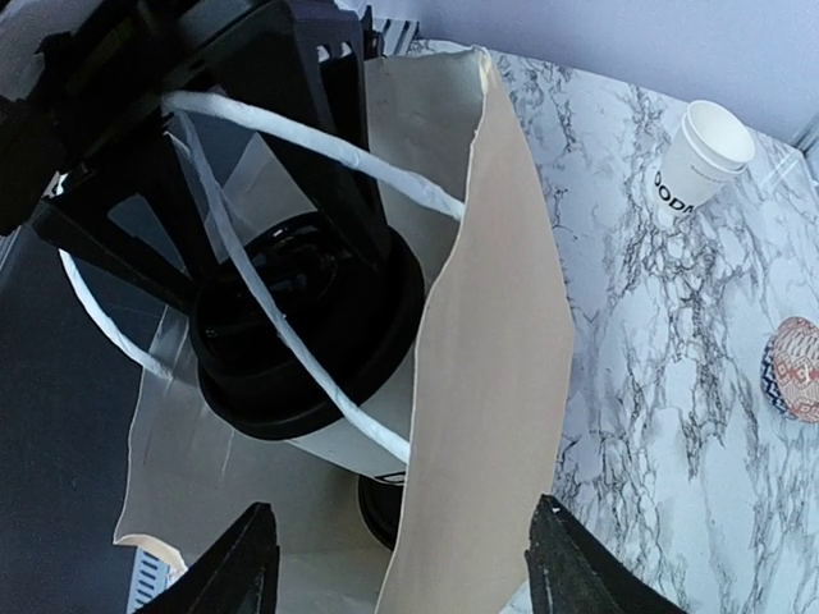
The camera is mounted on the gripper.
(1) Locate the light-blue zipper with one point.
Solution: no light-blue zipper in view
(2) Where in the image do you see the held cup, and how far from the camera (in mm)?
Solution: (266, 371), 117 millimetres
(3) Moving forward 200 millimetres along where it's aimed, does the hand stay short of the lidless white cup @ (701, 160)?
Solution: yes
